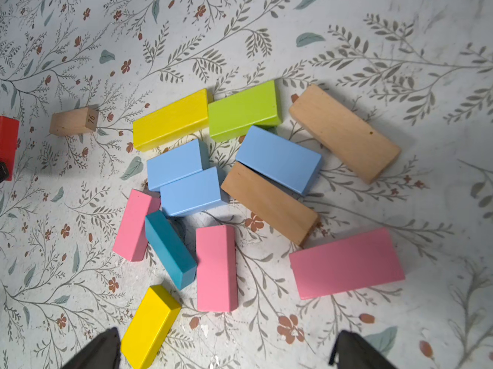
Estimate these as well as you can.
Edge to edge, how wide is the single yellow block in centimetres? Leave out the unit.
3.3
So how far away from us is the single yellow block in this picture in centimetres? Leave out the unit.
21.0
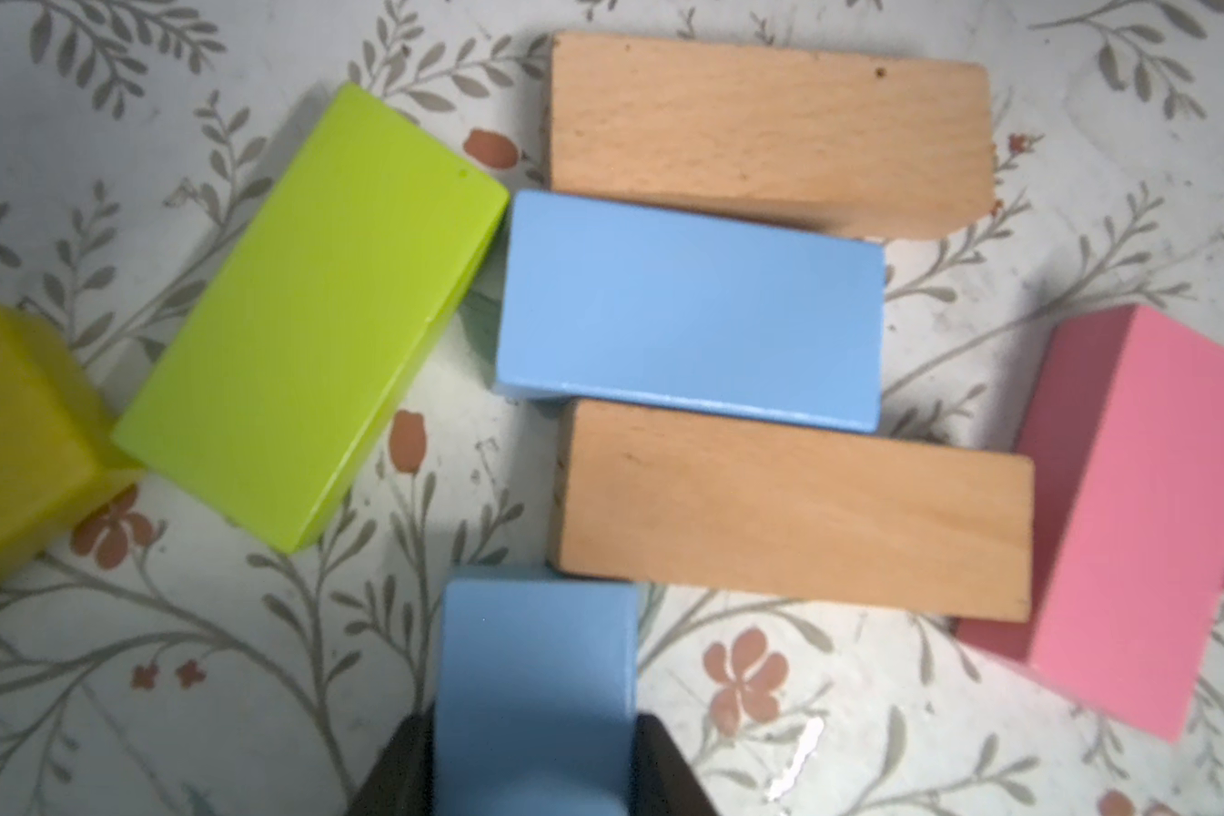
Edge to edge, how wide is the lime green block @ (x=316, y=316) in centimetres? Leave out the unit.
3.1
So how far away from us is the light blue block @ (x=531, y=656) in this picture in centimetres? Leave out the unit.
8.8
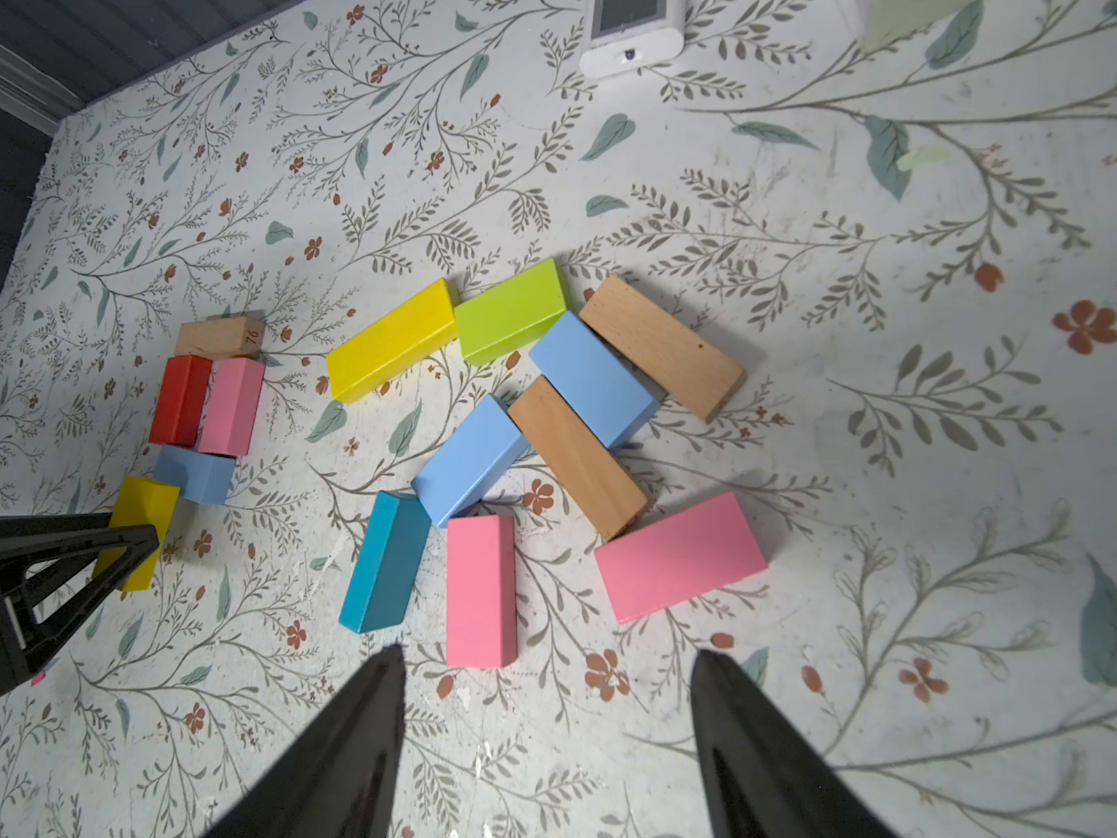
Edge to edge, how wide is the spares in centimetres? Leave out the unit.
2.4
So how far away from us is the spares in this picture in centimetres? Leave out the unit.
20.9
